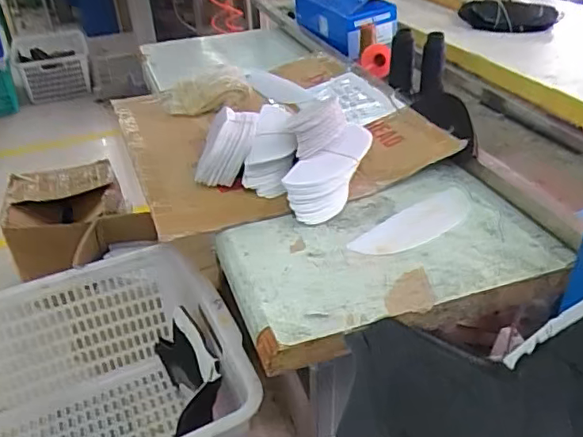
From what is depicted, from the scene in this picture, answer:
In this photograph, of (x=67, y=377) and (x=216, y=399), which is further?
(x=67, y=377)

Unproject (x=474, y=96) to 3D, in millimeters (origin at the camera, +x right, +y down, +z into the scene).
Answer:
(349, -233, 1053)

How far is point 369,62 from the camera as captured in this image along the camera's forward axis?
120.9 cm

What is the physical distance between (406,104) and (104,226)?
937mm

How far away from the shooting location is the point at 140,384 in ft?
3.394

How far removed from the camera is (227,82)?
3.475ft

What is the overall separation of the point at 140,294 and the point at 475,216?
0.596 meters

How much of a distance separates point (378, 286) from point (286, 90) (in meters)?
0.629

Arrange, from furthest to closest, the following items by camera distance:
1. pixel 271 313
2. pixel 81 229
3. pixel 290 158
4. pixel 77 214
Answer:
pixel 77 214
pixel 81 229
pixel 290 158
pixel 271 313

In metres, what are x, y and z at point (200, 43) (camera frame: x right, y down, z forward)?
(-0.268, -0.519, 1.631)

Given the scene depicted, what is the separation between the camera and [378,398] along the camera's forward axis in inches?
12.74

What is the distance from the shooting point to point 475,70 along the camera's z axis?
1.079 metres

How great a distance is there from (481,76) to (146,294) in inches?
29.71

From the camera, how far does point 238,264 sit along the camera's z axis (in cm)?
70.0

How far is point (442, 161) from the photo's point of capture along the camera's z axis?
858mm

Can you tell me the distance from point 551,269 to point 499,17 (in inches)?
31.73

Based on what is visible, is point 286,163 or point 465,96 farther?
point 465,96

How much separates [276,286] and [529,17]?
3.206ft

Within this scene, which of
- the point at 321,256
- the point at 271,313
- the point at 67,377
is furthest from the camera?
the point at 67,377

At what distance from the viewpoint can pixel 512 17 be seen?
4.149 ft

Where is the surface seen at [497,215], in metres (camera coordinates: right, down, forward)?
(0.286, -0.004, 0.769)

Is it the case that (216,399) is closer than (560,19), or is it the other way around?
(216,399)

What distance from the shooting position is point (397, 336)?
1.162 feet
